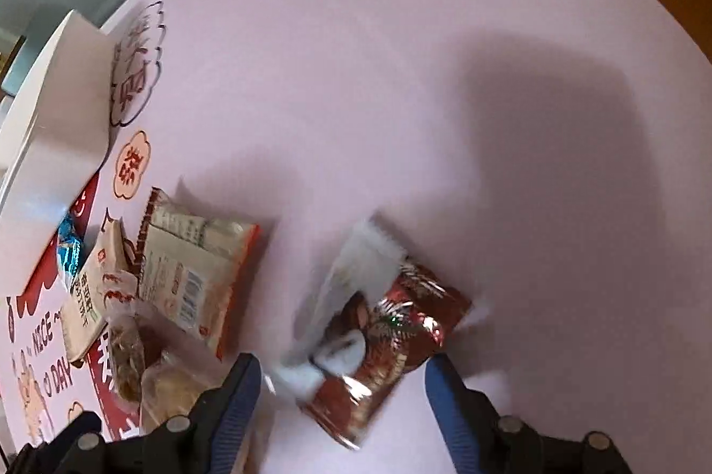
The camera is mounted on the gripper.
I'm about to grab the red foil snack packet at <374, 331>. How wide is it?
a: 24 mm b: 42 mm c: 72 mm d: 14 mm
b: 42 mm
